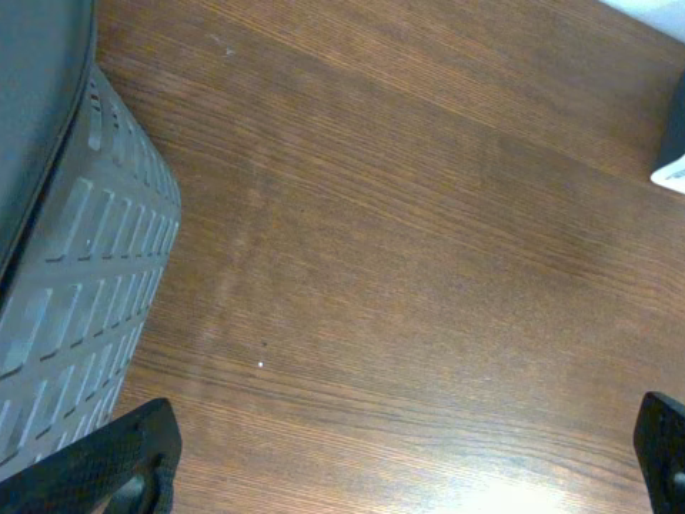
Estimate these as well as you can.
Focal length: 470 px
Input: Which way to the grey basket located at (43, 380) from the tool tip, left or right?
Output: left
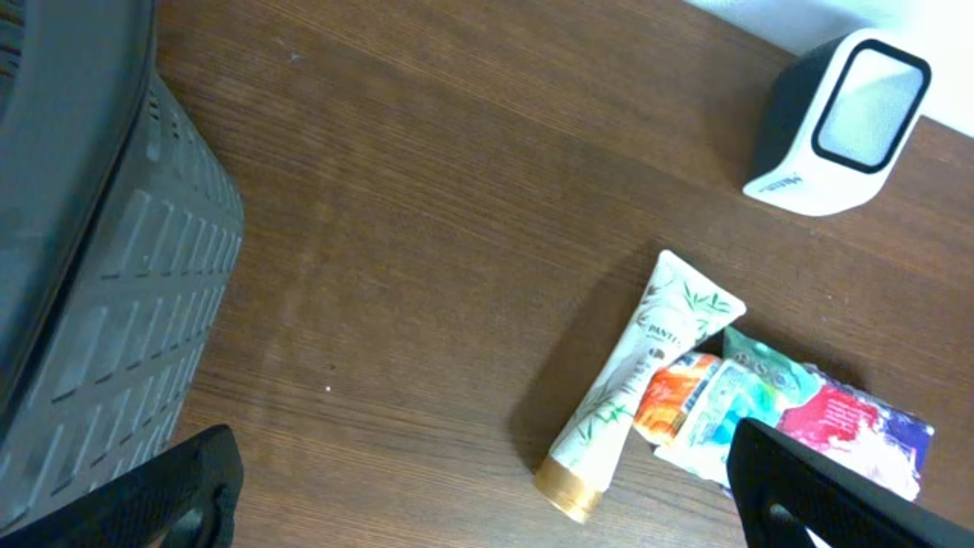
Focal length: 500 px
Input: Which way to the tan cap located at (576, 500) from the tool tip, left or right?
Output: right
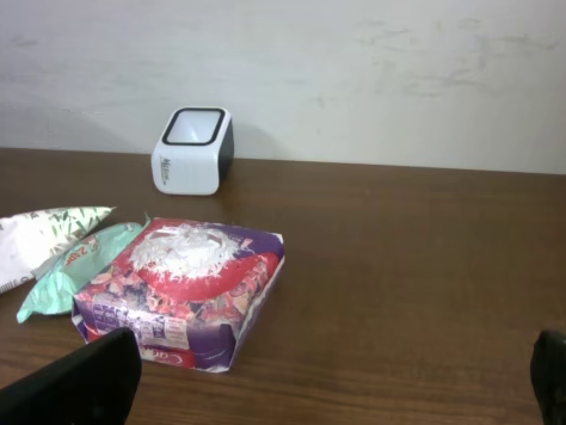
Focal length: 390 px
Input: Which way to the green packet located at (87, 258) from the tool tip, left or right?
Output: left
